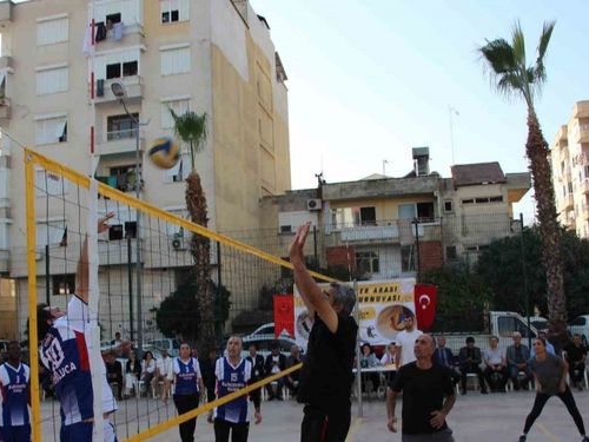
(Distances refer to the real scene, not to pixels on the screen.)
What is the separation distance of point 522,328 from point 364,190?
51.9 feet

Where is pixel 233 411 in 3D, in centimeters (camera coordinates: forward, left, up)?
(745, 62, -195)

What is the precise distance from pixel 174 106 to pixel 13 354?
2616cm

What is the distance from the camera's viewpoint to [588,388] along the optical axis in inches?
639

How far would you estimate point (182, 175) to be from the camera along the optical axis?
32.2 m

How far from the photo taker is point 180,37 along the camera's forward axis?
108ft

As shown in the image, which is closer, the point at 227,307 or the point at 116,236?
the point at 227,307

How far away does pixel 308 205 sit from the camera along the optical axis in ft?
116

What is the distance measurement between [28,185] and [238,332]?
20896 millimetres

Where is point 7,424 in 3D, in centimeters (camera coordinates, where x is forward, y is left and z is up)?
(706, 280, -199)

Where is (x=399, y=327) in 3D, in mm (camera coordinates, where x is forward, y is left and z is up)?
(13103, -1874, -1887)

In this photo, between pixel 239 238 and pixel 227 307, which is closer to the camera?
pixel 227 307

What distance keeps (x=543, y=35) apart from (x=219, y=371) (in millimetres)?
14056

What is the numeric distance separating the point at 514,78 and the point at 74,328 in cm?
1576

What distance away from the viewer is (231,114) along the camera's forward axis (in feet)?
114

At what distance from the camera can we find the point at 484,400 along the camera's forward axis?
1503cm

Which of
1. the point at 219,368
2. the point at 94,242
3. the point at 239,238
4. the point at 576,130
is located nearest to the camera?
the point at 94,242

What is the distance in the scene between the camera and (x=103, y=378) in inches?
199

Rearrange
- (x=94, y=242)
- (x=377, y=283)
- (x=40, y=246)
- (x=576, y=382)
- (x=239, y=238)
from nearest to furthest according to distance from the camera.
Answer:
(x=94, y=242) → (x=377, y=283) → (x=576, y=382) → (x=40, y=246) → (x=239, y=238)

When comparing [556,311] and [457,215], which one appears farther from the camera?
[457,215]

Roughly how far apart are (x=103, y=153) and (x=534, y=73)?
2042 centimetres

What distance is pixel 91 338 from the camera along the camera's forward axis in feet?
14.6

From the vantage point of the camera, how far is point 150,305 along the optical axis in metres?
25.0
